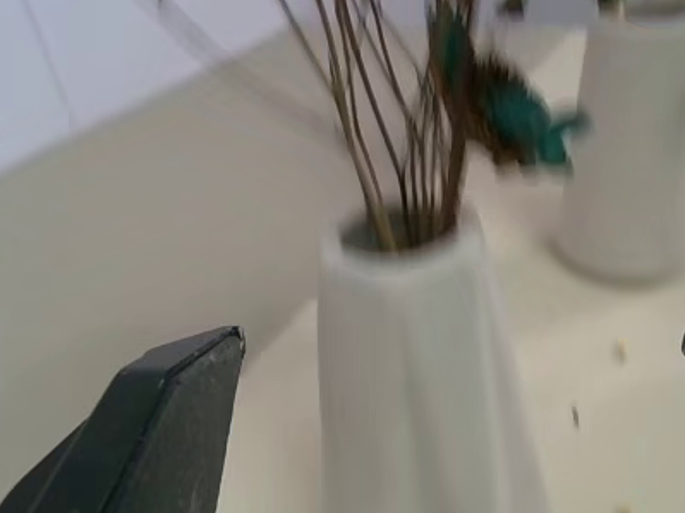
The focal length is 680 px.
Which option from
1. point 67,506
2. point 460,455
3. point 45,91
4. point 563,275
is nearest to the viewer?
point 67,506

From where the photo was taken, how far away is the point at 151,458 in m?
0.068

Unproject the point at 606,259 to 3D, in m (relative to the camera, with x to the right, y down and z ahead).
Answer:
(0.140, 0.002, 0.349)

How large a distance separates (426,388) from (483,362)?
0.015 meters

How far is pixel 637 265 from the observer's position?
34.3 cm

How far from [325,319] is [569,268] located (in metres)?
0.265

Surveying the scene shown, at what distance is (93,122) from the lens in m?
0.715

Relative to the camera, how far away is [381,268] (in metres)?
0.158

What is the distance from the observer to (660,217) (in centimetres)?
33.2

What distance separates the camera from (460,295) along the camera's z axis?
15.2 centimetres

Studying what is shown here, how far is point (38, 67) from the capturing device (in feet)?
2.132

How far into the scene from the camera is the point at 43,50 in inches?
25.66

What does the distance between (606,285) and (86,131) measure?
1.799 feet

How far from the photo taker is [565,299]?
14.52 inches

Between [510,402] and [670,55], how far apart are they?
0.207 metres

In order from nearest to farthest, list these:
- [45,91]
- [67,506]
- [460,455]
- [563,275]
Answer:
[67,506], [460,455], [563,275], [45,91]

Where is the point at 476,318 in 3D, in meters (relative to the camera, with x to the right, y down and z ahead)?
(0.031, 0.014, 0.154)

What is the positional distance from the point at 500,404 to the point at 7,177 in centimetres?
59.4

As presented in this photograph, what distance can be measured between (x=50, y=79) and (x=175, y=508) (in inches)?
26.31

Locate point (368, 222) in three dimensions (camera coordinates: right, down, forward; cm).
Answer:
(0.7, -0.9, 18.0)

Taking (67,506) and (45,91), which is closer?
(67,506)

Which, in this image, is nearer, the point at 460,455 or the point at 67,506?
the point at 67,506

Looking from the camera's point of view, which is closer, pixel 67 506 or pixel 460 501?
pixel 67 506
